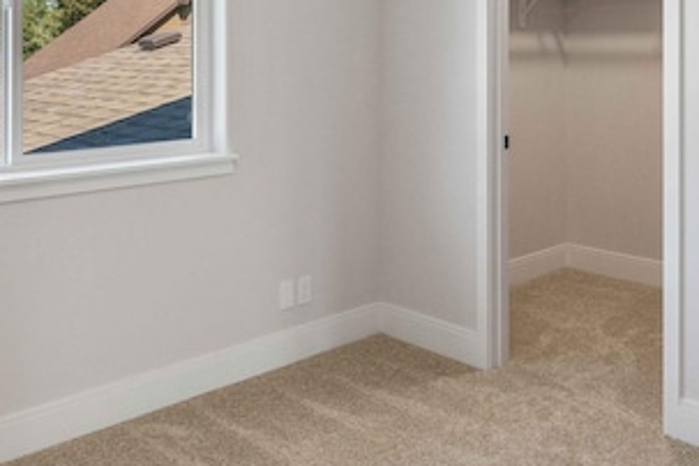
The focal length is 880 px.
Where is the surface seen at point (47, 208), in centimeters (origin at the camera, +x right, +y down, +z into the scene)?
(-104, -9, 313)

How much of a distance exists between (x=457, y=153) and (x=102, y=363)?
167 centimetres

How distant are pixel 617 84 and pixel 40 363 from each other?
3.50 m

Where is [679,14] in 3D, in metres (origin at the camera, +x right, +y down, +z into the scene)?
(1.14, -0.75, 2.91)

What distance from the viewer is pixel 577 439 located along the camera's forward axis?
3.10 m

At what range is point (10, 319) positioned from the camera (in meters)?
3.08

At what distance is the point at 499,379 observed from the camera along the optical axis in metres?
3.69

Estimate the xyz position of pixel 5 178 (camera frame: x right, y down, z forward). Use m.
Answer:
(-1.15, -0.19, 3.04)

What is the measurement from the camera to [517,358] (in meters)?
3.91

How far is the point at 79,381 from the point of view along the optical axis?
10.8 feet

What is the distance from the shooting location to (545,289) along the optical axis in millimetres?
5000

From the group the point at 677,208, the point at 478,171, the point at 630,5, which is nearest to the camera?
the point at 677,208

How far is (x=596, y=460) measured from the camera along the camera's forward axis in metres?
2.94

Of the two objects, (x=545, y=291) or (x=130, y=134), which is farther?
(x=545, y=291)

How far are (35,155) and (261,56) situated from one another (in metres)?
0.99

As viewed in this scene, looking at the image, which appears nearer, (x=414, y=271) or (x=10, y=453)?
(x=10, y=453)

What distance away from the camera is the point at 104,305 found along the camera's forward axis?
332 cm

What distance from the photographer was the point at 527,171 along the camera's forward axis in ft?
16.8

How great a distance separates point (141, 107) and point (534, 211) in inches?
103

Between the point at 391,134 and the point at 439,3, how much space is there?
26.3 inches

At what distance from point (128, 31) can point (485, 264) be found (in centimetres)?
175

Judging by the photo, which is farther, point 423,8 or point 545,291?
point 545,291

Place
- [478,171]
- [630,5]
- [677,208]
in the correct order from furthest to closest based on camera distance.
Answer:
[630,5], [478,171], [677,208]
